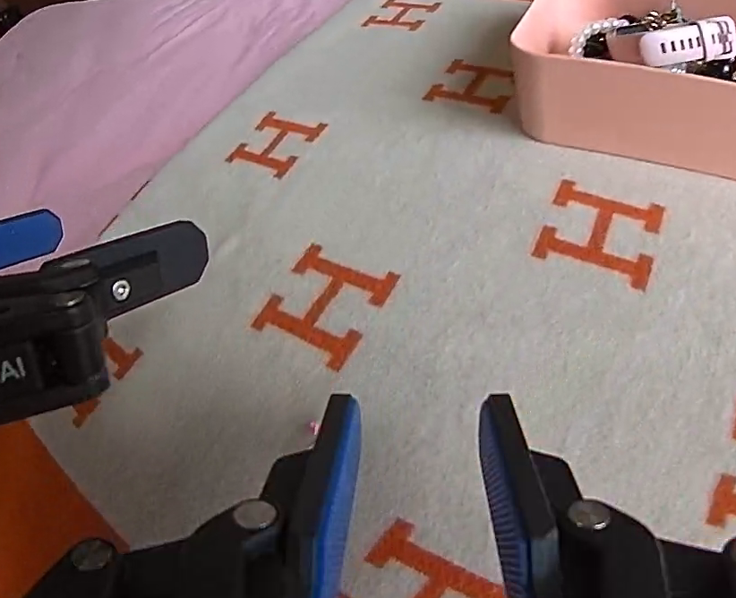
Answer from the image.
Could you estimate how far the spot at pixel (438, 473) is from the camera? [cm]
Roughly 16 cm.
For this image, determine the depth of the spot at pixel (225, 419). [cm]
Roughly 19 cm.
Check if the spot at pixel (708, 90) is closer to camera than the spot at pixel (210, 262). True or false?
True.
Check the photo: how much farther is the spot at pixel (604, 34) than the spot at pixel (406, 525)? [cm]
Roughly 9 cm.
